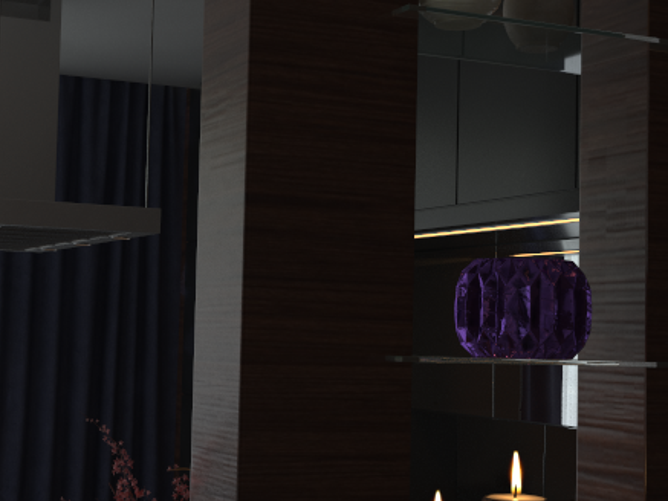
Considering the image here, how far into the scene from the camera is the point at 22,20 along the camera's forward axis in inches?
146

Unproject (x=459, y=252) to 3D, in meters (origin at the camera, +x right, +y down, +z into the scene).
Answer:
(0.41, 0.01, 4.51)

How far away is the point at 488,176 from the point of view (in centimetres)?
355

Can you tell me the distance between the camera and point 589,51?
144 cm

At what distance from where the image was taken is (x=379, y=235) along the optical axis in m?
1.27

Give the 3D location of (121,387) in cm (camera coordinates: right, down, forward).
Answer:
(-84, 54, 528)

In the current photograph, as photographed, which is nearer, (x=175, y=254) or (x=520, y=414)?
(x=520, y=414)

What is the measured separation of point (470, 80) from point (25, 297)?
219 centimetres

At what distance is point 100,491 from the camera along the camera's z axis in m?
5.19

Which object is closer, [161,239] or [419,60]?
[419,60]

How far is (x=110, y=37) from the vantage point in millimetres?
4514

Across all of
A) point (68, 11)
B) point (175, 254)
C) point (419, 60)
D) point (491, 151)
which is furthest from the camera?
point (175, 254)

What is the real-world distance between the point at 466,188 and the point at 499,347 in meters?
2.32

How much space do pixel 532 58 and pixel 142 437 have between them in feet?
13.4

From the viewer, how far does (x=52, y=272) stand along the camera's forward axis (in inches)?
202

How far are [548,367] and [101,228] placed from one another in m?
1.53

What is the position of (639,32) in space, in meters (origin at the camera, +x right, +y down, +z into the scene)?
(0.31, -0.23, 1.44)

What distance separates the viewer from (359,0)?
1270 mm

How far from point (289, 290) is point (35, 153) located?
262 centimetres

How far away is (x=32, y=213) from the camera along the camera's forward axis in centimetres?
310

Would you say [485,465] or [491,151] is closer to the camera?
[491,151]

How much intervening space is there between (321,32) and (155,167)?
4.17 metres

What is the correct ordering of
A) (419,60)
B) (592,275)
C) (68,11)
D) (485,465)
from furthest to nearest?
(485,465)
(68,11)
(419,60)
(592,275)
